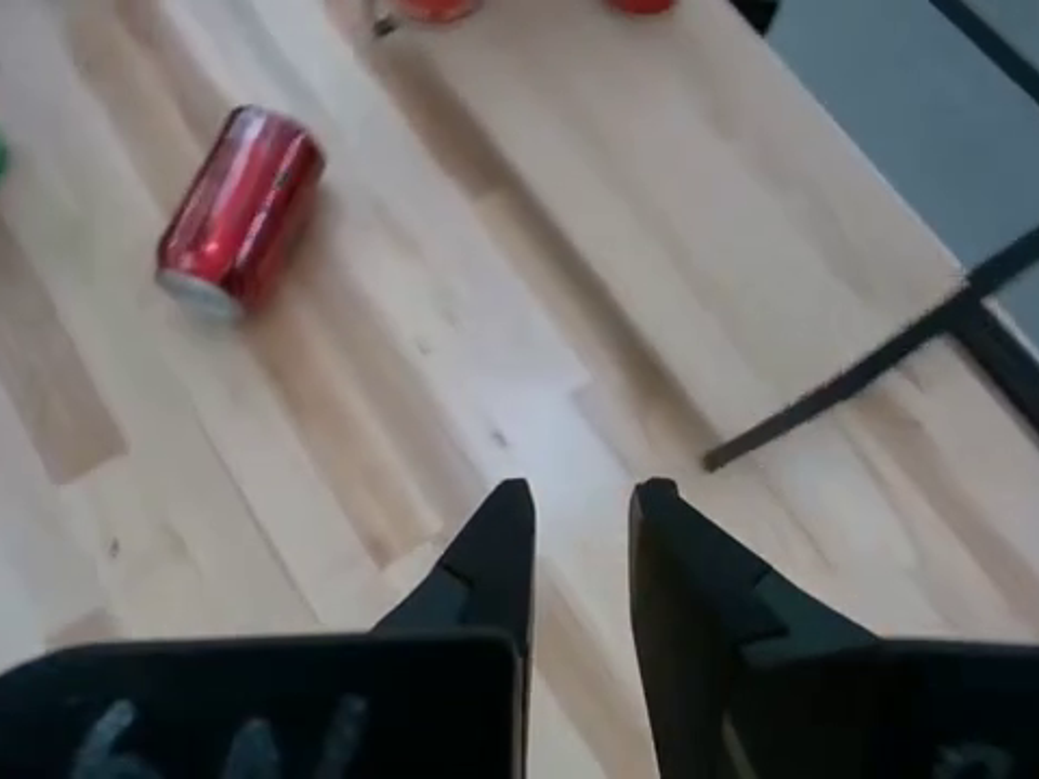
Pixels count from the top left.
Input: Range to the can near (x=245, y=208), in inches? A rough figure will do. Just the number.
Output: 16
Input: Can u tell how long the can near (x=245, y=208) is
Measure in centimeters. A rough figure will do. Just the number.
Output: 13
